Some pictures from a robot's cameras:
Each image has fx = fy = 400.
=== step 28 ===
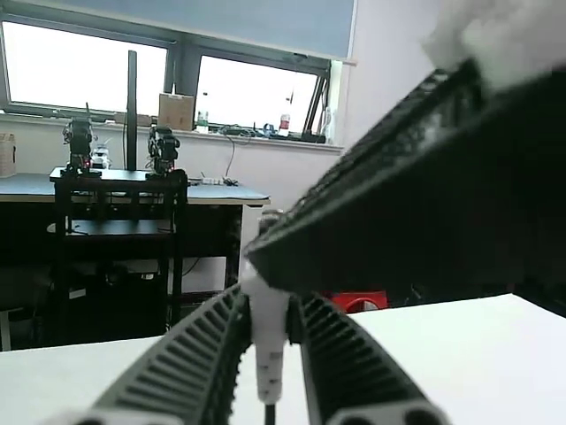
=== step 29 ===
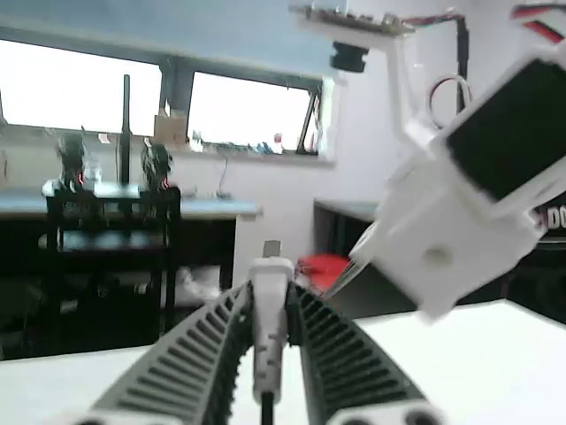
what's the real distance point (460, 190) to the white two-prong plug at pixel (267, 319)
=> about 8.0 cm
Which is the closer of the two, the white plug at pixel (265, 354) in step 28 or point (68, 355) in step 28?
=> the white plug at pixel (265, 354) in step 28
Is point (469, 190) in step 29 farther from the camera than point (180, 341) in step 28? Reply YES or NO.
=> YES
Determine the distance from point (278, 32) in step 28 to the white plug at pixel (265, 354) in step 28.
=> about 211.2 cm
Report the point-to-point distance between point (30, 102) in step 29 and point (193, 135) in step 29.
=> about 65.9 cm
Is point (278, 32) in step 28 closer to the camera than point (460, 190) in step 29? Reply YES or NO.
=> NO
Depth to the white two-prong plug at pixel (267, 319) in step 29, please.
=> about 12.0 cm
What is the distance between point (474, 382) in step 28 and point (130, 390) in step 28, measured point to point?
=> about 38.6 cm
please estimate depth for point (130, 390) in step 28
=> about 8.1 cm
